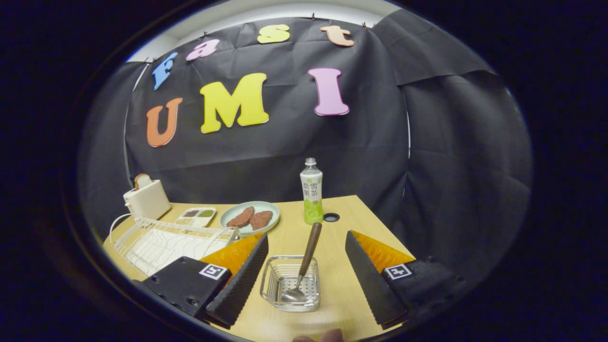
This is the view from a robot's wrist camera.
Input: How far does the divided tray seen at x=195, y=216 lie from the point of view of this shot? No need to be exact. Spell it out.
Output: forty-four centimetres
Input: Is the distance from the camera to the point at x=272, y=218 smaller than the distance from the camera to the counter seen at x=342, y=285? (Y/N)
Output: N
Input: Looking at this photo, is the point at x=423, y=120 or the basket seen at x=290, y=283 farther from where the picture was taken?
Output: the point at x=423, y=120
Input: Give me the range from the camera to the point at x=392, y=271. No need to be exact. Spell it out.
Output: six centimetres
Input: Say which is more distant from the camera: the point at x=279, y=277 or the point at x=261, y=205.
Output: the point at x=261, y=205
Input: What is the depth value of the point at x=391, y=82? No need to be exact. Spell it out.
Output: fifty-nine centimetres
Input: Depth estimate for the point at x=234, y=168, please. No need to be exact. Spell it out.
Output: sixty-five centimetres
